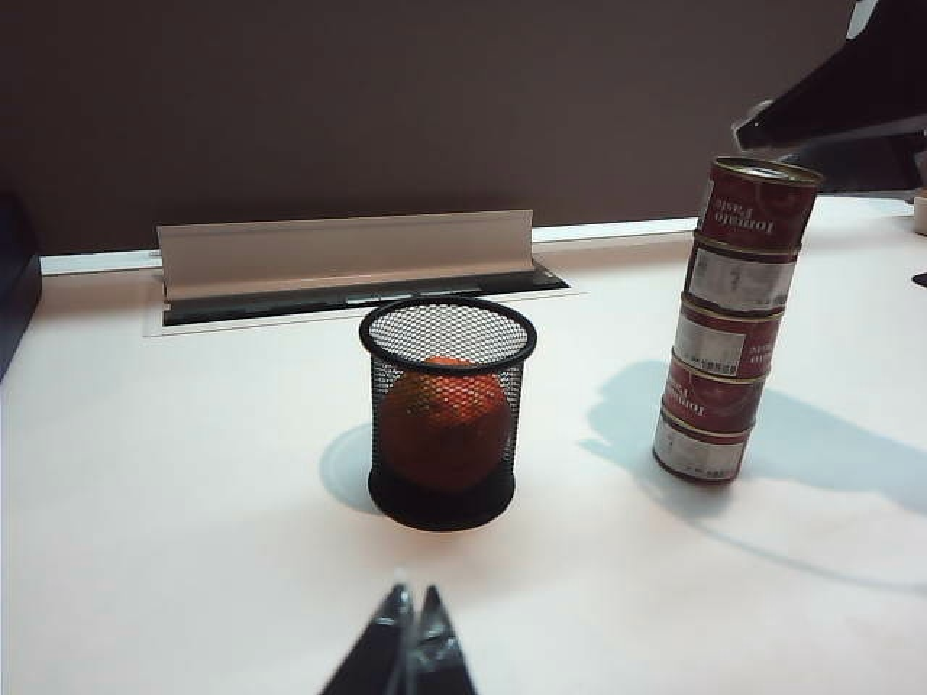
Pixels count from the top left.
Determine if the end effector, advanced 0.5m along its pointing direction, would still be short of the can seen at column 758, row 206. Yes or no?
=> No.
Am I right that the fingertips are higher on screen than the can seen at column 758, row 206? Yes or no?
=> No.
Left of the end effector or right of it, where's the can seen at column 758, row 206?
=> right
